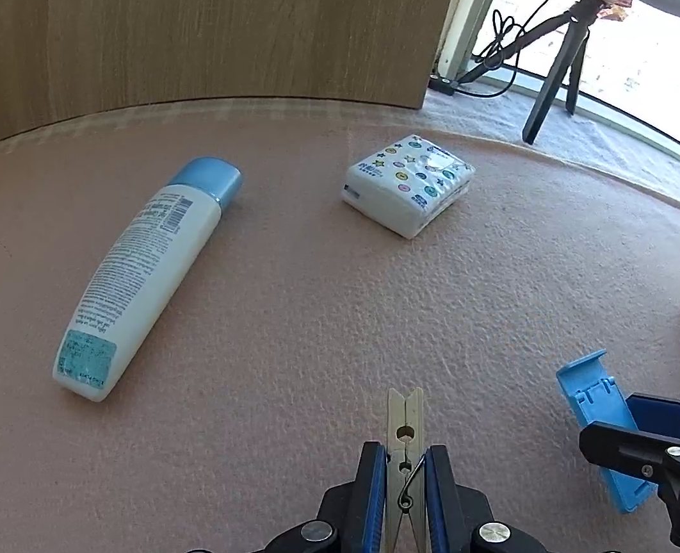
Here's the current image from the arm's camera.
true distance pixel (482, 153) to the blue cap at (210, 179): 23 cm
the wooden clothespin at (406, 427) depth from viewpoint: 12 cm
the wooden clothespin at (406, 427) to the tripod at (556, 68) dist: 39 cm
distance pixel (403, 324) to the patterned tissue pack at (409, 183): 8 cm
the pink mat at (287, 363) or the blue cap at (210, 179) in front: the pink mat
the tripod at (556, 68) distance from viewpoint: 32 cm
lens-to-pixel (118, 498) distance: 12 cm
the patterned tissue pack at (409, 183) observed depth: 22 cm
